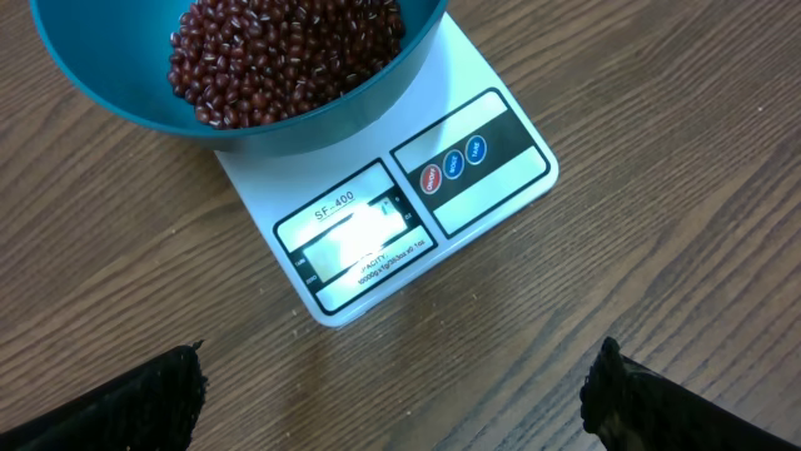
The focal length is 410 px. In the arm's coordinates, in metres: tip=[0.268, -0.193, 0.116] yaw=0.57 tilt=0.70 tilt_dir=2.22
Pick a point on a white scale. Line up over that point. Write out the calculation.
White scale: at (368, 206)
Spot straight below the gripper: (414, 345)
Offset right in the image ≈ -0.024 m
Offset up in the image ≈ 0.070 m
Image right, in the arm's axes = (cos(yaw), sin(yaw)) = (cos(0.57), sin(0.57)) = (0.842, 0.540)
Image up, in the arm's axes = (-sin(yaw), cos(yaw)) = (-0.540, 0.842)
Move = offset right × image right + offset up × image up = -0.024 × (0.842, 0.540) + 0.070 × (-0.540, 0.842) = (-0.058, 0.046) m
Goal = tip + move = (0.268, -0.193) + (-0.058, 0.046) = (0.210, -0.147) m
Length of the move = √((-0.058)² + 0.046²) = 0.074 m
Lined up before the move (within 0.02 m)? 0.074 ≥ 0.02, so no
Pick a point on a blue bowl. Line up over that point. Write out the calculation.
Blue bowl: at (104, 35)
Spot straight below the gripper: (414, 345)
Offset right in the image ≈ -0.132 m
Offset up in the image ≈ 0.130 m
Image right, in the arm's axes = (cos(yaw), sin(yaw)) = (cos(0.57), sin(0.57)) = (0.842, 0.540)
Image up, in the arm's axes = (-sin(yaw), cos(yaw)) = (-0.540, 0.842)
Move = offset right × image right + offset up × image up = -0.132 × (0.842, 0.540) + 0.130 × (-0.540, 0.842) = (-0.181, 0.038) m
Goal = tip + move = (0.268, -0.193) + (-0.181, 0.038) = (0.087, -0.155) m
Length of the move = √((-0.181)² + 0.038²) = 0.185 m
Lined up before the move (within 0.02 m)? 0.185 ≥ 0.02, so no
